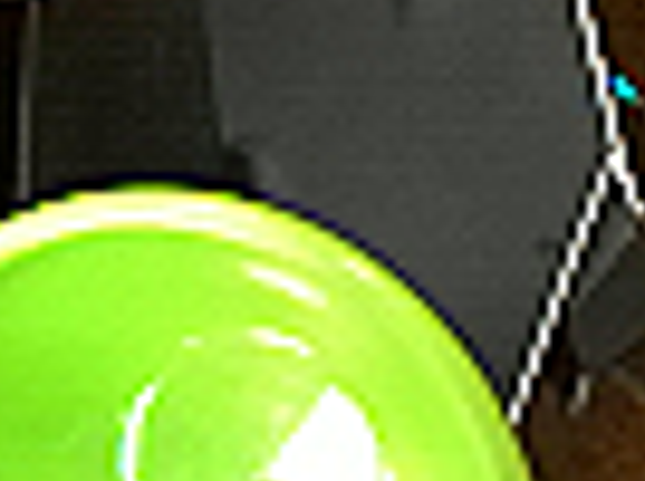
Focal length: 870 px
Determine whether the light green bowl at pixel (178, 437) is positioned at a distance of less than 0.08 metres from the camera. (yes/no)
no
Which of the spot at (476, 283) and the spot at (52, 33) is the camera farther from?
That's the spot at (52, 33).
How far is the light green bowl at pixel (178, 437) located from the spot at (466, 226)?
It comes to 0.306 metres.
What's the z-distance of the spot at (505, 206) from the camera?
It's about 0.448 metres away.
What's the camera's distance to the spot at (572, 187)?
About 0.431 metres from the camera.
